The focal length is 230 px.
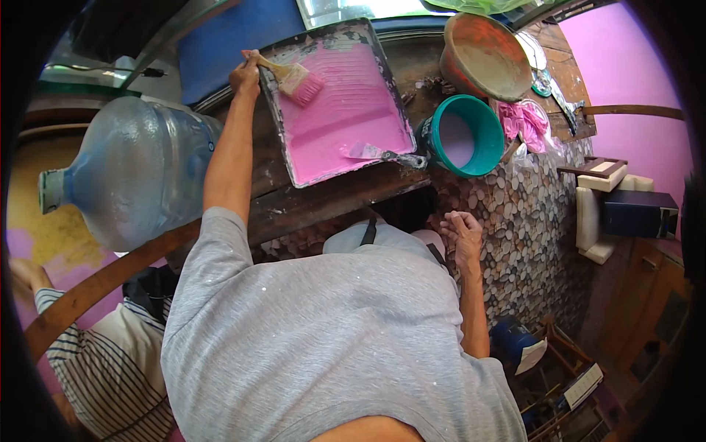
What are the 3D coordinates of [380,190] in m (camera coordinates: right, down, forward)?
(0.066, -0.089, 0.563)

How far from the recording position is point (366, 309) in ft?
0.81

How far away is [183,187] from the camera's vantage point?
31.3cm

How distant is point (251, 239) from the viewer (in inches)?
22.59

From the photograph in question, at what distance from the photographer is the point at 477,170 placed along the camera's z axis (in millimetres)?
428

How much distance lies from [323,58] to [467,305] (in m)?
0.62

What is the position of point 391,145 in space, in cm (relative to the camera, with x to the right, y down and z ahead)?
(8.9, -19.1, 50.9)

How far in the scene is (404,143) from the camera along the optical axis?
50.1 centimetres

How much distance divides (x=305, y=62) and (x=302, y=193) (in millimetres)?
325

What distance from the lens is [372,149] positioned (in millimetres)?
475

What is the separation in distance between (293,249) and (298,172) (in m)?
0.92

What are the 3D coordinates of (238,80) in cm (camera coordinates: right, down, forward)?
(-21.7, -27.2, 31.9)

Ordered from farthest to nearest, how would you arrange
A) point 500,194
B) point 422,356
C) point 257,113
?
point 500,194 → point 257,113 → point 422,356

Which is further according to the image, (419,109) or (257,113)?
(419,109)

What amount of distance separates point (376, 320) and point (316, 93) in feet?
1.51

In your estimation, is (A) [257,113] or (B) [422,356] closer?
(B) [422,356]

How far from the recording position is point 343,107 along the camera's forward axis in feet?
1.52

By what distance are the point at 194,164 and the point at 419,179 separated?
0.51 metres

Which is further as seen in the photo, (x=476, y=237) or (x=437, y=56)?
(x=437, y=56)

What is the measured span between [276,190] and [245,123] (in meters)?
0.24

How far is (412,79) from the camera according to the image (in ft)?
1.58

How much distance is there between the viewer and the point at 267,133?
0.48 meters

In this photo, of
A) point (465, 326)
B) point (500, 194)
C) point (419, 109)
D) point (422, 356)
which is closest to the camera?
point (422, 356)
